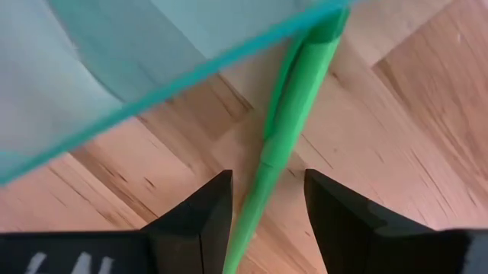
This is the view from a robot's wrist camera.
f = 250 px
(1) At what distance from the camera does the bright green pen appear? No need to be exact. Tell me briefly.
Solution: 91 millimeters, roughly.
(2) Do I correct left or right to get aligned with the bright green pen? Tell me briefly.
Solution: That's right.
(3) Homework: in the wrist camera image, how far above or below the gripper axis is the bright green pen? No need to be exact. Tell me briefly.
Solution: 54 millimeters up.
